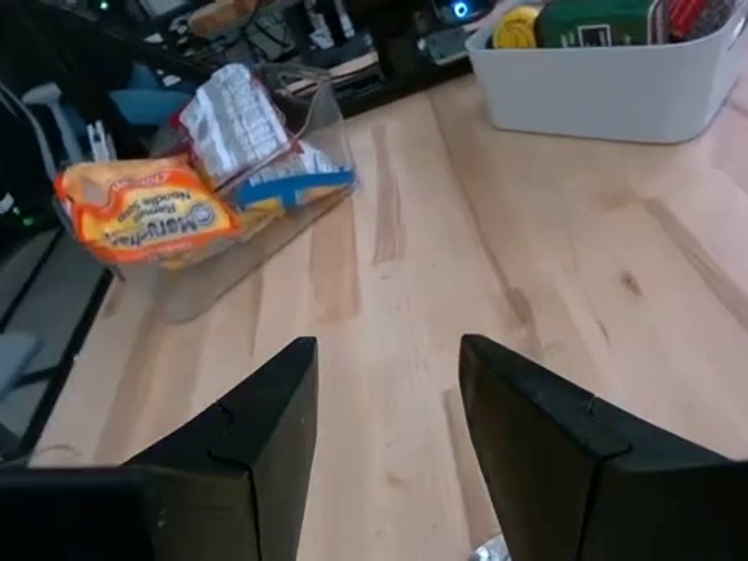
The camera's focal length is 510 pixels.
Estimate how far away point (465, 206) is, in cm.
42.1
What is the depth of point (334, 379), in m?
0.345
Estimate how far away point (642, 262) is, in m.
0.325
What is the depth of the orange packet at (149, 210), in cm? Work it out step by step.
Physical size ≈ 12.6 cm
Opposite edges: (69, 216), (226, 205)
Size in the image = √((226 - 69)² + (216 - 205)²) = 157 px
Distance = focal length · physical size / size in the image = 510 · 12.6 / 157 = 40.9 cm
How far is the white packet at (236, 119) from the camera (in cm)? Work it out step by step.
Physical size ≈ 8.9 cm
Opposite edges: (191, 147), (270, 99)
Size in the image = √((270 - 191)² + (147 - 99)²) = 92 px
Distance = focal length · physical size / size in the image = 510 · 8.9 / 92 = 49.3 cm
